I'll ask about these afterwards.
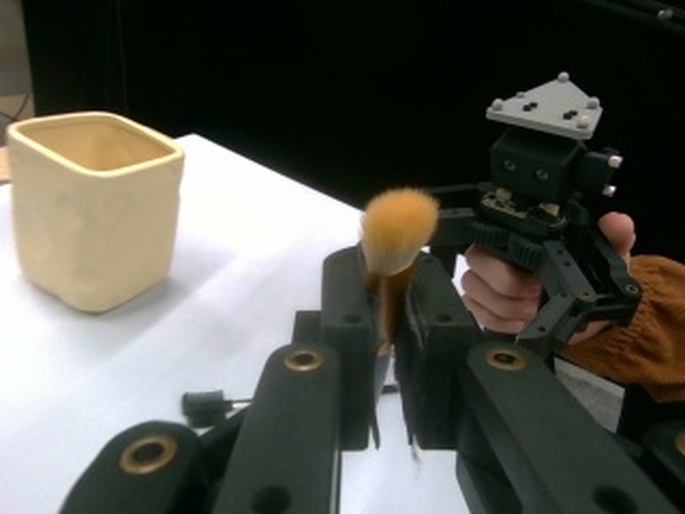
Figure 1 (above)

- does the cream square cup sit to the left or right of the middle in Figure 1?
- left
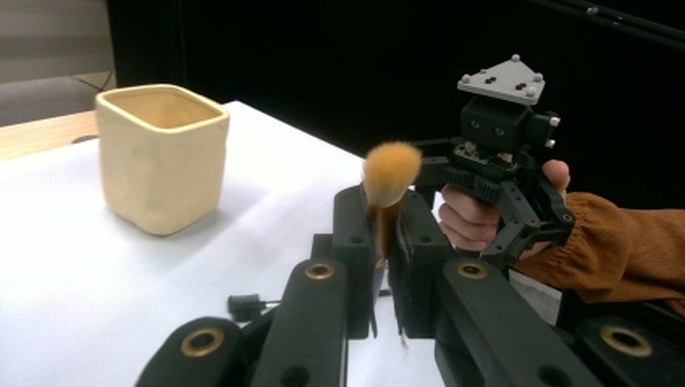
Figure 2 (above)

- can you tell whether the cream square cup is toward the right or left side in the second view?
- left
